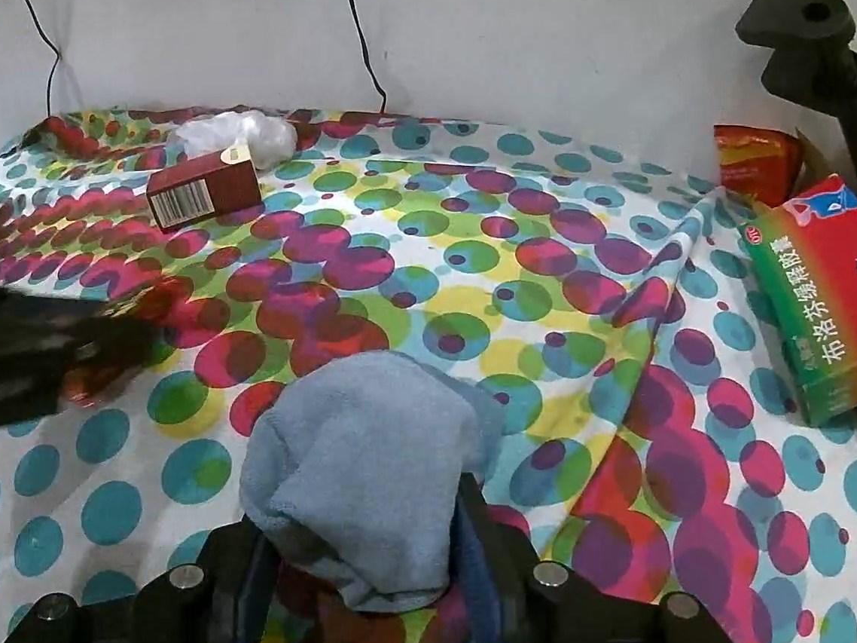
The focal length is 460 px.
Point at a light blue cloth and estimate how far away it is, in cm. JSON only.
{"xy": [364, 469], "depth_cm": 9.5}
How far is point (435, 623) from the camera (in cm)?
9.2
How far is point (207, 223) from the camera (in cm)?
23.6
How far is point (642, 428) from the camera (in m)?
0.132
